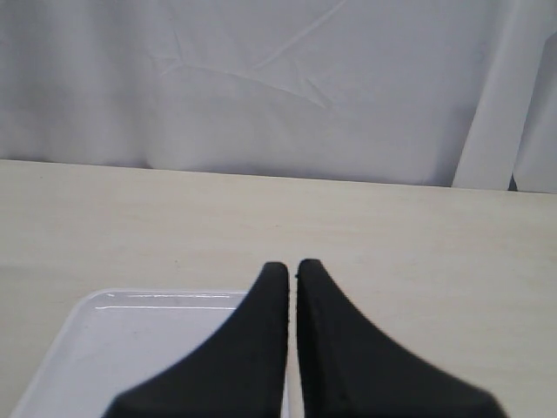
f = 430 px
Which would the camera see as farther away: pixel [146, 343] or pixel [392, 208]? Pixel [392, 208], by depth.
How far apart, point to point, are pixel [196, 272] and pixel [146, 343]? Straight line: 4.0 inches.
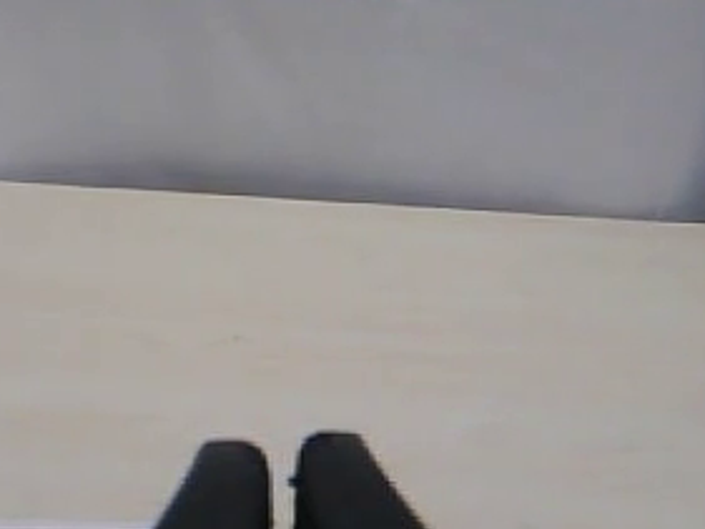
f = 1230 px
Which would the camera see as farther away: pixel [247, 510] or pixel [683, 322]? Pixel [683, 322], by depth.
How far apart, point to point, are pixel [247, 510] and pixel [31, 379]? Straight line: 17.4 inches.
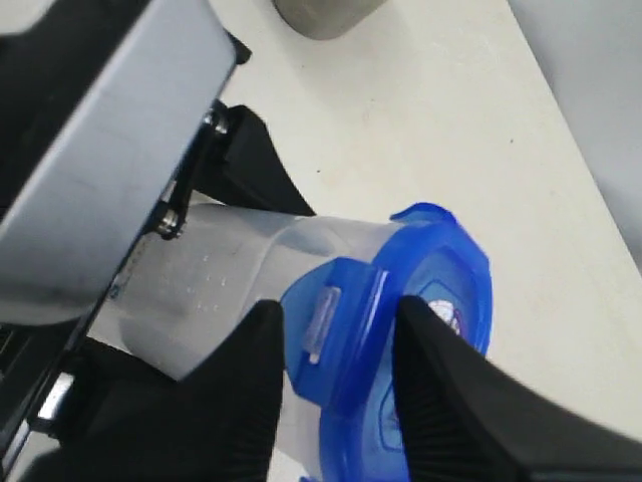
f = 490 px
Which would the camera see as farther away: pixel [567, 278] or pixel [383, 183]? Pixel [567, 278], by depth.
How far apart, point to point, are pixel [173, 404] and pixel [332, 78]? Straight line: 10.3 inches.
